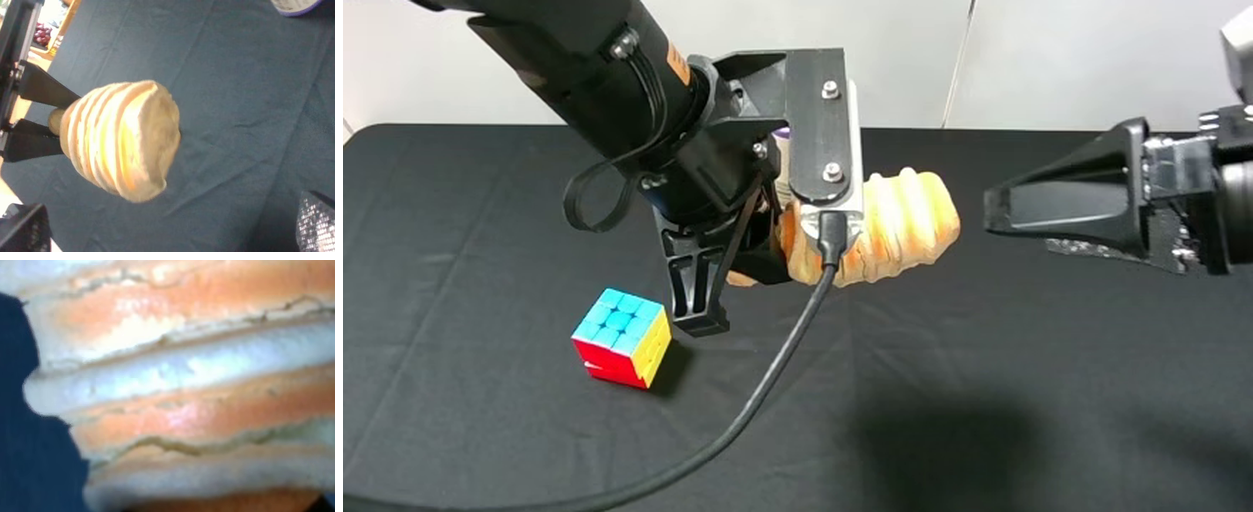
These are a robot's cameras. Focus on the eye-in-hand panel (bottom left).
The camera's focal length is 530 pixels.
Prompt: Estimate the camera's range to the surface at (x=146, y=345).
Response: 3.1 inches

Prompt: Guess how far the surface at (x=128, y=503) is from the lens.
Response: 3.3 inches

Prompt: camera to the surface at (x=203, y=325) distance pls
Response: 3.1 inches

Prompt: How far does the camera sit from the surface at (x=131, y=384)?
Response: 3.1 inches

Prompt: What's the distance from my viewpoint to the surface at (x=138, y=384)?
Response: 3.0 inches

